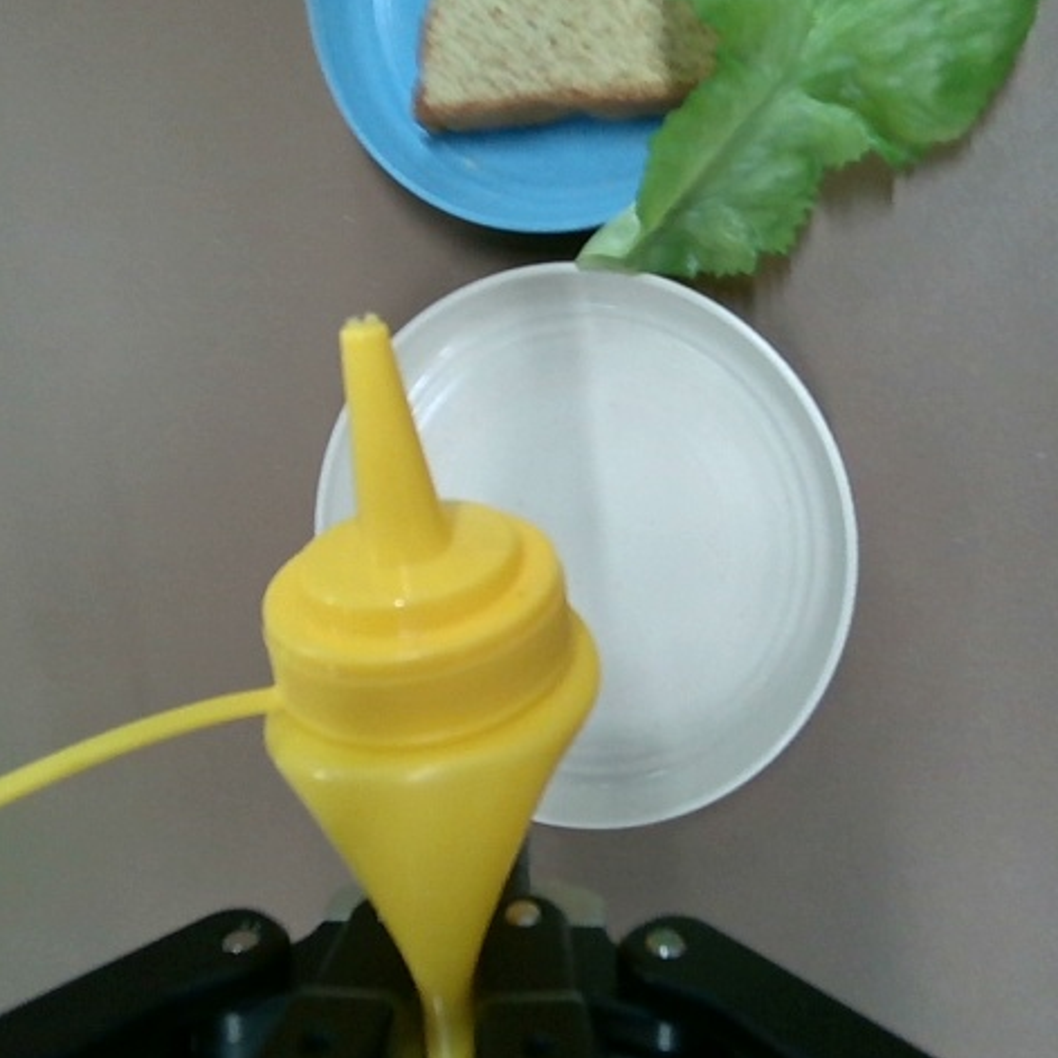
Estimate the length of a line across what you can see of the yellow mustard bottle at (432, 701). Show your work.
Physical size: about 3.6 cm
Endpoints: (271, 654), (569, 741)
Size in pixels = sqrt((569 - 271)^2 + (741 - 654)^2) = 310 px
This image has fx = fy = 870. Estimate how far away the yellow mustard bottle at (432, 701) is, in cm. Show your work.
Distance from the camera = focal length * physical size / size in pixels = 870 * 3.6 / 310 = 10.1 cm
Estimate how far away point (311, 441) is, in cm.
36.7
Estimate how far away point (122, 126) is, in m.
0.38
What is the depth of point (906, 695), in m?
0.30
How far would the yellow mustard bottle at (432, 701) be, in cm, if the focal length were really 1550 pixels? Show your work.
Distance from the camera = focal length * physical size / size in pixels = 1550 * 3.6 / 310 = 18.0 cm
